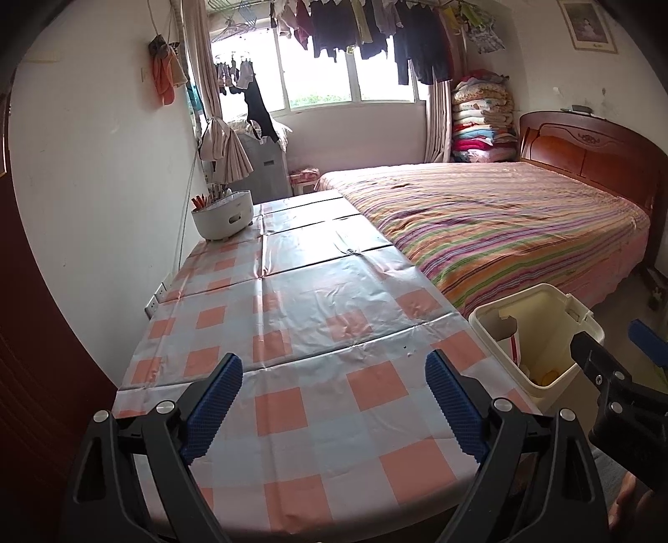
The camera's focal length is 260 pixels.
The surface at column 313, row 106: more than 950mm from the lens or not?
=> Yes
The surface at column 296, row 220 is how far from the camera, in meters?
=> 0.794m
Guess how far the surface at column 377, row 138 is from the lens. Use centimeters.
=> 253.1cm
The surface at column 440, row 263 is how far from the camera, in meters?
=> 0.476m
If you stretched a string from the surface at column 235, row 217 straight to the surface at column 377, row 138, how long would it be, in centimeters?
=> 241.4cm
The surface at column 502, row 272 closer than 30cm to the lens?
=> No
